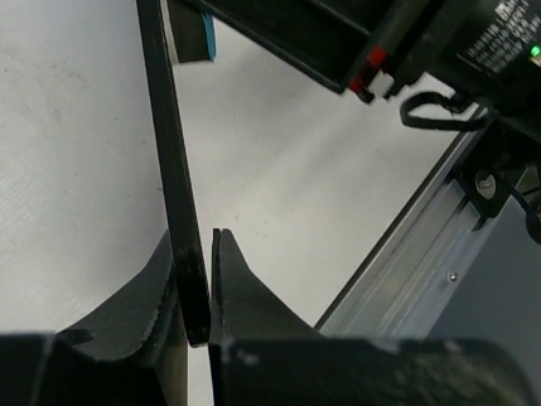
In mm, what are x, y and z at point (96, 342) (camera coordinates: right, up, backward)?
(-24, -20, -68)

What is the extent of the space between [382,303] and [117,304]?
37.5 centimetres

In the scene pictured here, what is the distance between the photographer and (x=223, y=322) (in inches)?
3.21

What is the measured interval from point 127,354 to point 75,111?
0.953 ft

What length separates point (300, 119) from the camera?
414 millimetres

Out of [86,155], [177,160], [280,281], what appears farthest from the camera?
[280,281]

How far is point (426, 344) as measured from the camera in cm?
3.6

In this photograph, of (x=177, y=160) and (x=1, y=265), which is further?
(x=1, y=265)

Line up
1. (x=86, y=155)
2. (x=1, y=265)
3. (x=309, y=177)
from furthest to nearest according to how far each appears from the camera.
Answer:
1. (x=309, y=177)
2. (x=86, y=155)
3. (x=1, y=265)

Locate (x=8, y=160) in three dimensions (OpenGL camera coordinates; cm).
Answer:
(-16.2, 2.6, -29.1)

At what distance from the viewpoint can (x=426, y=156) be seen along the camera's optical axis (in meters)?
0.49

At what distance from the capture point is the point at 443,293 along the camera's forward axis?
477 millimetres

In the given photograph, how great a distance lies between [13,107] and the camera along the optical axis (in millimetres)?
296

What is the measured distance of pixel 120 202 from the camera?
0.33 m

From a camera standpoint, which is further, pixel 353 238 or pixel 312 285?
pixel 353 238

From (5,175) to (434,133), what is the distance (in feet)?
1.27

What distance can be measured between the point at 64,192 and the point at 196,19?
166 mm

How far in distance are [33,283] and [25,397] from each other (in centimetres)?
29.2

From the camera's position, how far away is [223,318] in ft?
0.27

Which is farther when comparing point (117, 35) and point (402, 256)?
point (402, 256)

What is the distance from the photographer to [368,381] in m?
0.03

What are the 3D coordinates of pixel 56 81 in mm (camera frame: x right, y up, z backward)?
(-141, 80, -312)

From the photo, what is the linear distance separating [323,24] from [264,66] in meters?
0.22
